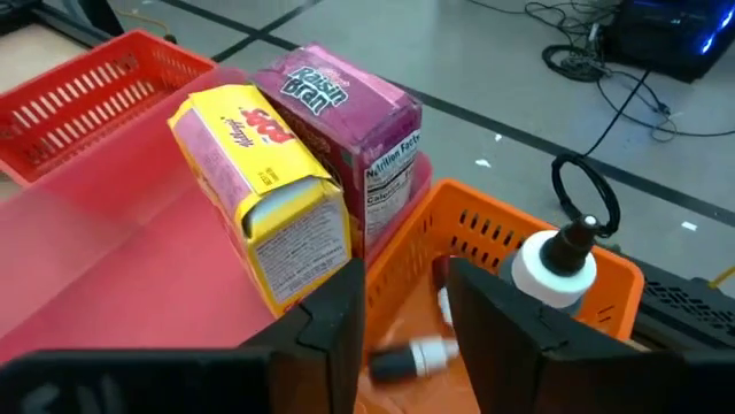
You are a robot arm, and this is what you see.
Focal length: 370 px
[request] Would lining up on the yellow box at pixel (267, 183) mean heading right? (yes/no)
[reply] No
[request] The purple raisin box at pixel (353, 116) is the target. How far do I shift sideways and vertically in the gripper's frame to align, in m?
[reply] Left 0.017 m, up 0.039 m
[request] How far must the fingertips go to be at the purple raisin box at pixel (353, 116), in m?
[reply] 0.070 m
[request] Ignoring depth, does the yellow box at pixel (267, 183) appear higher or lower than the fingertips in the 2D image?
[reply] Higher
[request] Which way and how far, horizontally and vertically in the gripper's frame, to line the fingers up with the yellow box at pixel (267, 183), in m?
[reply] Left 0.044 m, up 0.022 m
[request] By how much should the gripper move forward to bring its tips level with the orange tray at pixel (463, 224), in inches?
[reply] 4.5 in
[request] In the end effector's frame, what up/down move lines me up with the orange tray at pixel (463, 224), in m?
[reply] Down 0.032 m
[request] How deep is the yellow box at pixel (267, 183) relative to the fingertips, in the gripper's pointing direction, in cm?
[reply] 2.0 cm
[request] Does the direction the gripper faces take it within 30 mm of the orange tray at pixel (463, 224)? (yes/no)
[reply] No
